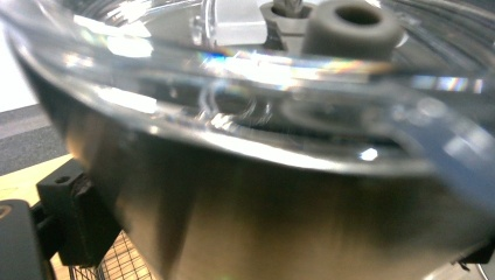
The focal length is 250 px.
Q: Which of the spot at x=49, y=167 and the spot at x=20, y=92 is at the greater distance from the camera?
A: the spot at x=20, y=92
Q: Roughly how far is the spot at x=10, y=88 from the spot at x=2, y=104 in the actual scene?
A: ~11 cm
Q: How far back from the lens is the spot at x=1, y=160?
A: ~128 cm
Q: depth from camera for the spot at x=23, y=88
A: ~149 cm
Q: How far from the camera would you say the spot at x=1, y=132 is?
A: ~144 cm
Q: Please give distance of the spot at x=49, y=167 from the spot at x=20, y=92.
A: ~153 cm
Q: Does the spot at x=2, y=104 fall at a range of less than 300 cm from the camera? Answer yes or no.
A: yes
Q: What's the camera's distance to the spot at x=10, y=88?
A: ~144 cm
